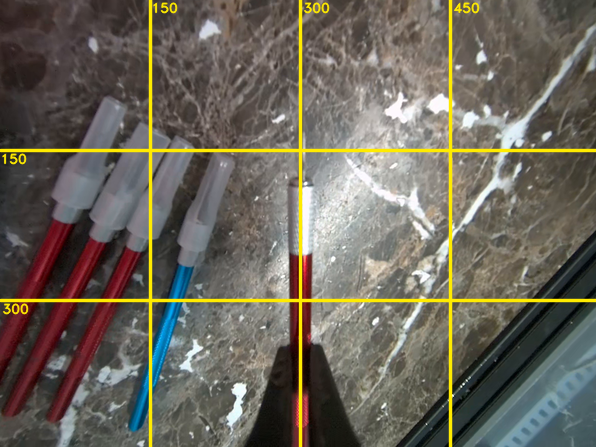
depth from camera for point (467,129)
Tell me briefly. 0.133 m or so.
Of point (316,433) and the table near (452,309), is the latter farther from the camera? yes
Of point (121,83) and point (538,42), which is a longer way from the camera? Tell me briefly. That would be point (538,42).
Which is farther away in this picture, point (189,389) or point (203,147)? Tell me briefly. Point (189,389) is further away.
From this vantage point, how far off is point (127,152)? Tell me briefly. It's about 0.097 m away.
